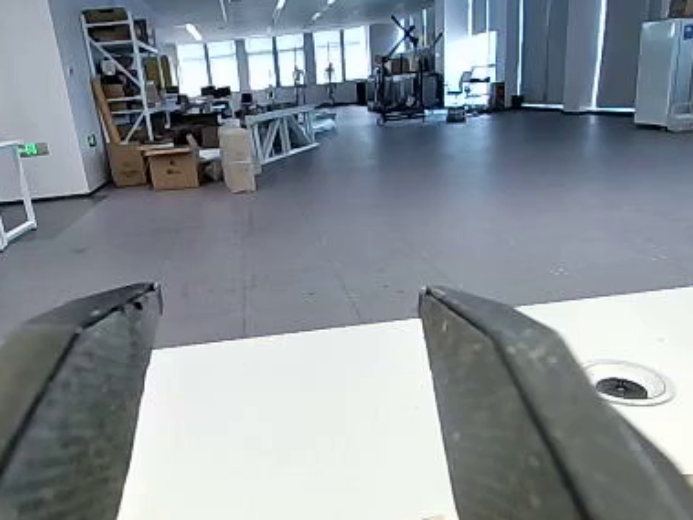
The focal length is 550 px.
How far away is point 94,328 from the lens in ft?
0.233

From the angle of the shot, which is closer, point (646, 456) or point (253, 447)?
point (646, 456)

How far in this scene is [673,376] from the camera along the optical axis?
1.301ft

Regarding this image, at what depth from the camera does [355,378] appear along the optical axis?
41.4cm

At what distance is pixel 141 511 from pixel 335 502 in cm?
10.6

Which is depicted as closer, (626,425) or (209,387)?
(626,425)

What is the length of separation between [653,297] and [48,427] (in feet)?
1.816

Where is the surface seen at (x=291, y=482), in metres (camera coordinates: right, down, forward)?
(-0.032, 0.127, 0.311)

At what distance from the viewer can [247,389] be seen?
0.406 meters

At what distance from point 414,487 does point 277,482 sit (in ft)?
0.253

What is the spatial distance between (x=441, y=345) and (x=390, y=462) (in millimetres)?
258

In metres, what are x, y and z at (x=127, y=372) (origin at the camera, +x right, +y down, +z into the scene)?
(-0.033, 0.017, 0.081)

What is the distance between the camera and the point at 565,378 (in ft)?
0.218

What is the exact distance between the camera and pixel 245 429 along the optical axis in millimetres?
359

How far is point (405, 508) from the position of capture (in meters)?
0.290

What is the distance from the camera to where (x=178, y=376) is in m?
0.429

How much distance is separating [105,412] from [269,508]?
0.247 m

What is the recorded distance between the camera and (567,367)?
68 mm

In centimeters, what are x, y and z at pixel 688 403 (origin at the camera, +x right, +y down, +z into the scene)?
(21.4, 9.1, 36.6)

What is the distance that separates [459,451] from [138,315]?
0.053 meters
